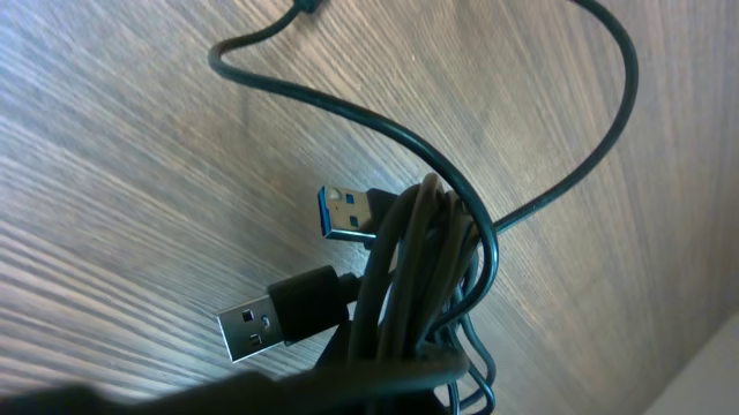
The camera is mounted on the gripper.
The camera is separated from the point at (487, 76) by 216 mm.
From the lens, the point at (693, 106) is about 336 mm away.
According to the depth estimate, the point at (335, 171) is 195 mm from the camera.
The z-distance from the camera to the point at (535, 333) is 377 mm.
